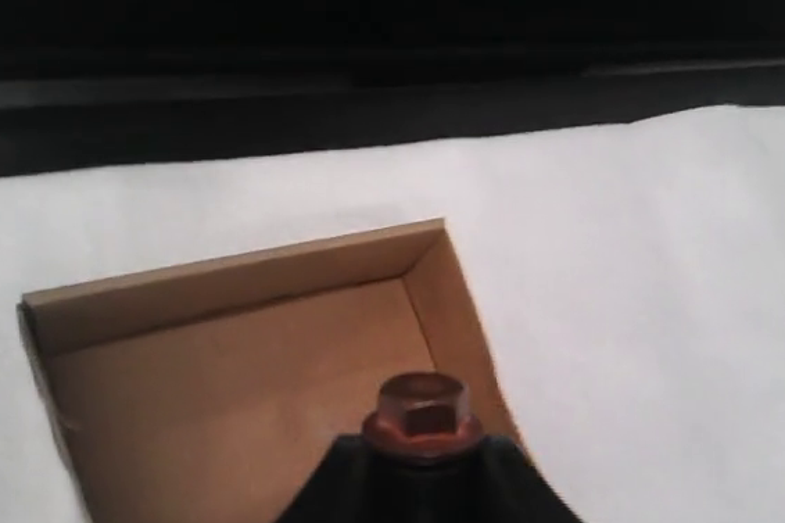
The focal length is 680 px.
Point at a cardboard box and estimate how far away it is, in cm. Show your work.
Position in the image: (200, 384)
Endpoints: (70, 466), (477, 318)
Size in the image = sqrt((477 - 70)^2 + (466 - 318)^2) = 433 px
True size ≈ 15.0 cm
Depth = focal length * true size / size in the image = 680 * 15.0 / 433 = 23.6 cm
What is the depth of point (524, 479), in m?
0.10
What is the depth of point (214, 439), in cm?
24.7
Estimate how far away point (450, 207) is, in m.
0.33
